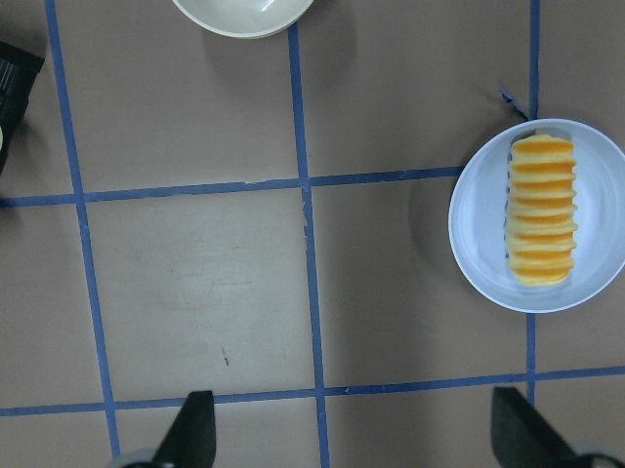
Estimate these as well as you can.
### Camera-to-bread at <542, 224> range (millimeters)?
~445 mm.

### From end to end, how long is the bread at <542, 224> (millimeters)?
~154 mm.

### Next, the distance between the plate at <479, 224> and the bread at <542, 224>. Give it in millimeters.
~63 mm.

